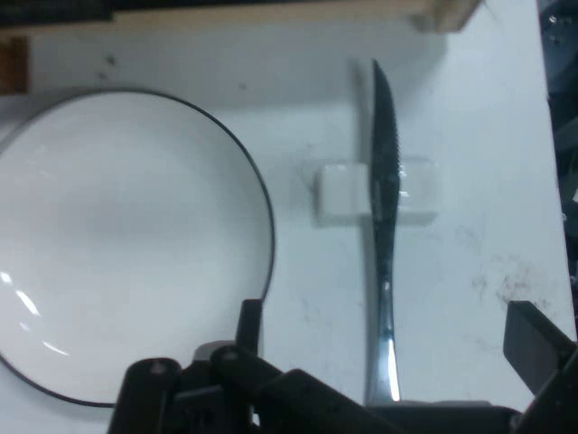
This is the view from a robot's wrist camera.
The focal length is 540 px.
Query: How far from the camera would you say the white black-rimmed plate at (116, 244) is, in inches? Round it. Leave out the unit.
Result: 13
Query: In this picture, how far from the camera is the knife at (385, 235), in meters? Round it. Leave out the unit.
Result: 0.32
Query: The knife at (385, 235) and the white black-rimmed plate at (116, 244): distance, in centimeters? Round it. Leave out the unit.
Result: 16
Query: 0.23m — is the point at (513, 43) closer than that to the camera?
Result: No.
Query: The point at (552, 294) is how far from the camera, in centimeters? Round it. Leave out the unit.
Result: 32
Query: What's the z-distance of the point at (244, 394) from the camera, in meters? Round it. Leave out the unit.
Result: 0.12
